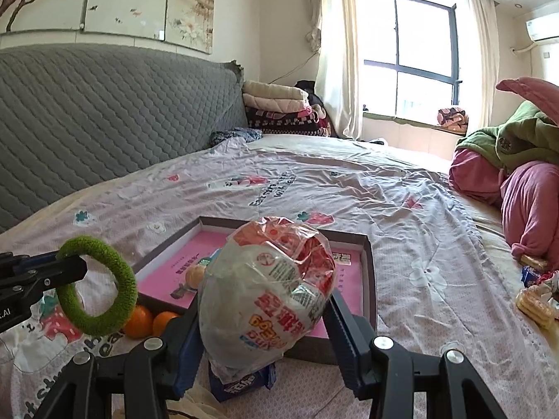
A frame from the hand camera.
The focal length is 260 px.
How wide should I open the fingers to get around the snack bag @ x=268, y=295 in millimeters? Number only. 45
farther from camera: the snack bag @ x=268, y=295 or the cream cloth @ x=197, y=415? cream cloth
